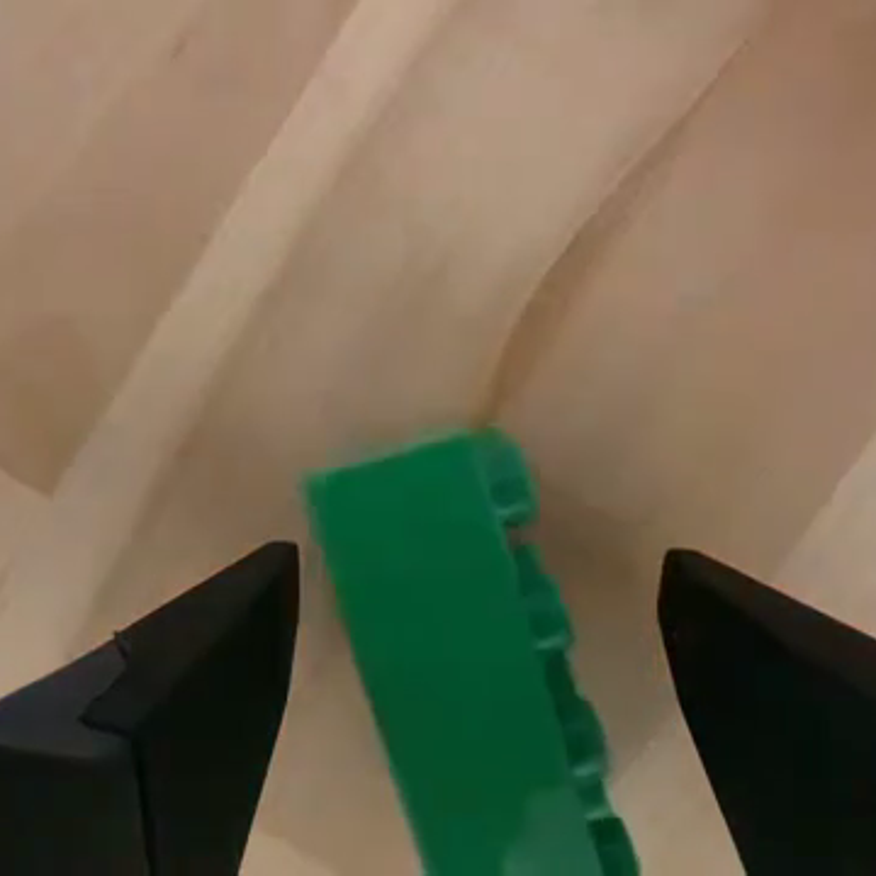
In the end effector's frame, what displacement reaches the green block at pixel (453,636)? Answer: 0.2 inches left, 0.2 inches down, 0.2 inches back
